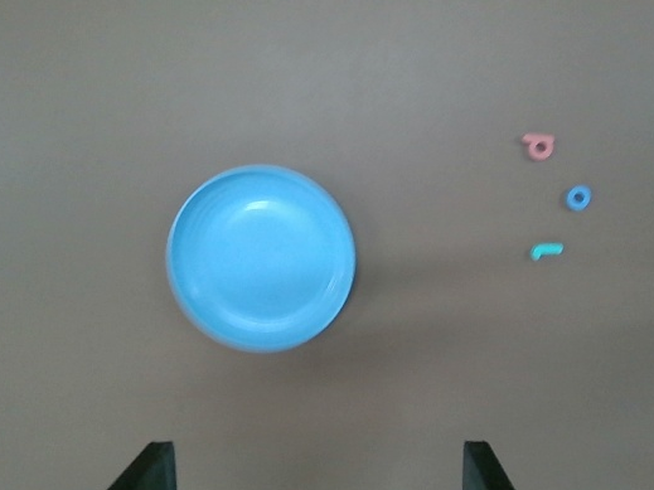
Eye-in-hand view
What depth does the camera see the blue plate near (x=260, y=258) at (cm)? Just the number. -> 53.9
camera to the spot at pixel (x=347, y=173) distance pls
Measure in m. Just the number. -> 0.527
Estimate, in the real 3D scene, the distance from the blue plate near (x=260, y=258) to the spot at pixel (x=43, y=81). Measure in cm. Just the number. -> 28.9
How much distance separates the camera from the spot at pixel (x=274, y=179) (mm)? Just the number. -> 515
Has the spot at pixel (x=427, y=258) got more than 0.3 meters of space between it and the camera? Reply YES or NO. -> YES
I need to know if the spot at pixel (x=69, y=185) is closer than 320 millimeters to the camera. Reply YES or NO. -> NO
